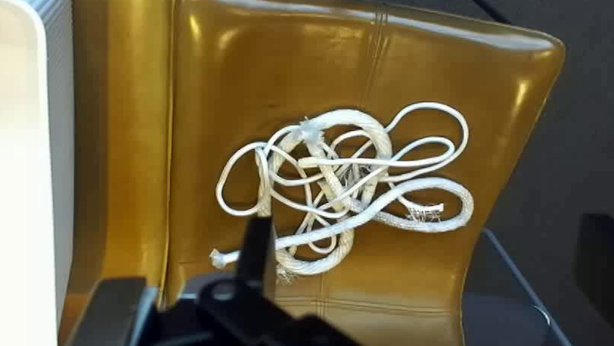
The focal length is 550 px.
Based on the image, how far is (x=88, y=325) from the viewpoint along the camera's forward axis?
0.347 ft

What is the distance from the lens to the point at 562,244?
1785 mm

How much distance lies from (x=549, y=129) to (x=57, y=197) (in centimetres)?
145.0

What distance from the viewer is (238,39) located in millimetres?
588

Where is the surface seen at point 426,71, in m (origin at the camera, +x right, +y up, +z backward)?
(0.139, 0.119, -0.644)

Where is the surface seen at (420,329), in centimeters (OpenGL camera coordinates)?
(16.1, -22.3, -78.3)

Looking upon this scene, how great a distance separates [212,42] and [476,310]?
1.129 m

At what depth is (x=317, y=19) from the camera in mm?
598

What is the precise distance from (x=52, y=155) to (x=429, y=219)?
473 millimetres

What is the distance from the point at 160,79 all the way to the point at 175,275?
262mm

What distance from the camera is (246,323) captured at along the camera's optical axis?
4.19 inches

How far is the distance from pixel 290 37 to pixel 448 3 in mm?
930

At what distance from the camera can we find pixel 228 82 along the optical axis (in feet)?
2.006

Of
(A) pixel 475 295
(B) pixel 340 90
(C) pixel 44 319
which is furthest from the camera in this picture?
(A) pixel 475 295

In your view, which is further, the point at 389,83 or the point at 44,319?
the point at 389,83

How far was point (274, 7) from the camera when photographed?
58.4 cm

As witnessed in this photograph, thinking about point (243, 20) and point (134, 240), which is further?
point (134, 240)

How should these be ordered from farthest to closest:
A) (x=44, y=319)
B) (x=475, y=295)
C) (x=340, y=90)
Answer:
(x=475, y=295) → (x=340, y=90) → (x=44, y=319)

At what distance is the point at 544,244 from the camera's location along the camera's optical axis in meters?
1.776

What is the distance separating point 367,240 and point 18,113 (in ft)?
1.450

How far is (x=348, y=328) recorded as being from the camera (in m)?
0.761

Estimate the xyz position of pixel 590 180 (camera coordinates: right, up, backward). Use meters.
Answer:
(0.886, -0.024, -1.698)
